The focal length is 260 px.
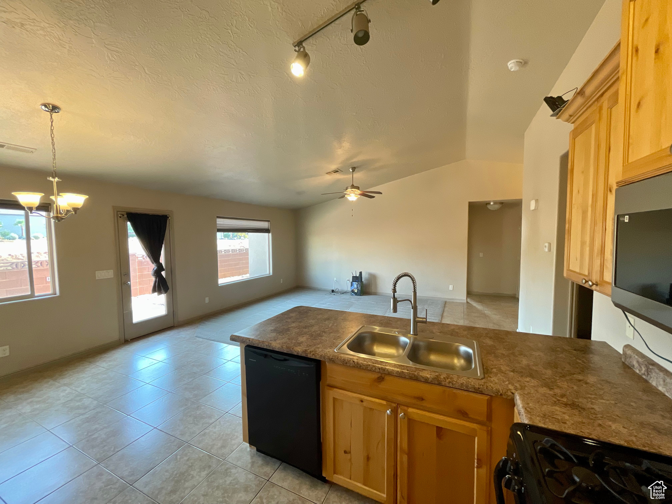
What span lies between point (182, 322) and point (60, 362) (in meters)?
1.62

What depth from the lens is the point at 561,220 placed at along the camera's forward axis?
238 centimetres

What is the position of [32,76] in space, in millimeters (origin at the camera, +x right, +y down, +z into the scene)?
(-1960, -1133, 1659)

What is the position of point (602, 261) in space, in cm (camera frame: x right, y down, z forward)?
(118, 4, 114)

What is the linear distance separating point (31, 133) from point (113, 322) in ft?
8.58

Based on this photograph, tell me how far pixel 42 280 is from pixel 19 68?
265 cm

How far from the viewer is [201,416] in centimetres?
229

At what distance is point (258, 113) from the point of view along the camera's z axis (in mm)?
2471

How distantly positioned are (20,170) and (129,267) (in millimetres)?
1591

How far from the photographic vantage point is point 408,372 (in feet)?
4.17

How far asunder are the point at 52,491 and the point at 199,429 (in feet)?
2.73

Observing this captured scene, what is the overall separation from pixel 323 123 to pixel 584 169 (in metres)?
2.34

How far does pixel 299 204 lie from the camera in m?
7.16

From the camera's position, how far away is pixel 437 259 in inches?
245

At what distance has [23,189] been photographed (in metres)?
2.93

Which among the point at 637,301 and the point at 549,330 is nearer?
the point at 637,301

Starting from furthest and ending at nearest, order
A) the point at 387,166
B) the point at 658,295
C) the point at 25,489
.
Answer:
the point at 387,166 > the point at 25,489 > the point at 658,295

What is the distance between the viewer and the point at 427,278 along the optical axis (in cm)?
632

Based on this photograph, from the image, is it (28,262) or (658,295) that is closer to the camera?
(658,295)

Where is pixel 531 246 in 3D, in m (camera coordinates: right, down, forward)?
(2.45, -0.07, 3.22)

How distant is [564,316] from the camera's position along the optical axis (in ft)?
7.89

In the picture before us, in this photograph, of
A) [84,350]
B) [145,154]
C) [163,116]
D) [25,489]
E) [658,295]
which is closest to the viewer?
[658,295]
